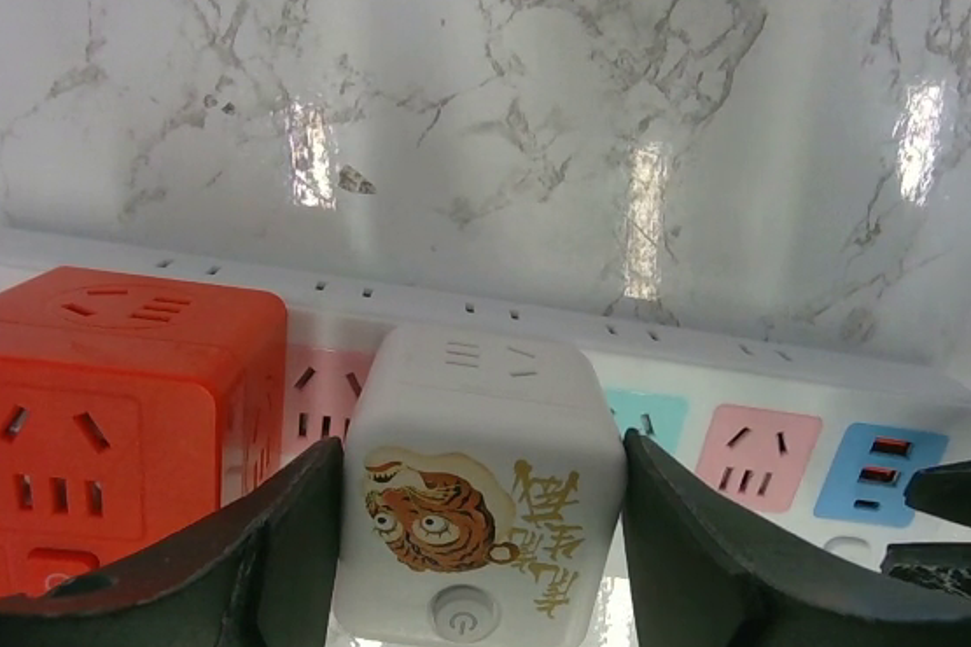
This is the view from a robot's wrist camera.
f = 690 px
Turn the image a quarter turn anticlockwise: which of the plug seen at (482, 480) or the socket seen at (796, 368) is then nearer the right-hand edge? Return JSON.
Answer:
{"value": "the plug"}
Suppose someone stood far beyond both objects, looking straight back toward the camera. Which would be farther from them, the socket seen at (796, 368) or the plug seen at (482, 480)? Return JSON.
Answer:
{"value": "the plug"}
Which answer, right or left, is the mistaken side of the gripper where the orange cube adapter seen at (98, 420) sits in the camera view? Return JSON.
Answer:
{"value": "right"}
Under the rule 'ignore the orange cube adapter seen at (98, 420) unless it is the farther of it and the socket seen at (796, 368) from the lens', is the orange cube adapter seen at (98, 420) ignored? Return JSON.
Answer:
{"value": "yes"}
Which side edge of the image is the socket seen at (796, 368) not close to, right or left? Return JSON.
Answer:
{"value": "left"}
In the camera's image, would moving the plug seen at (482, 480) straight to the right head it toward the socket seen at (796, 368)? Return JSON.
Answer:
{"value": "yes"}
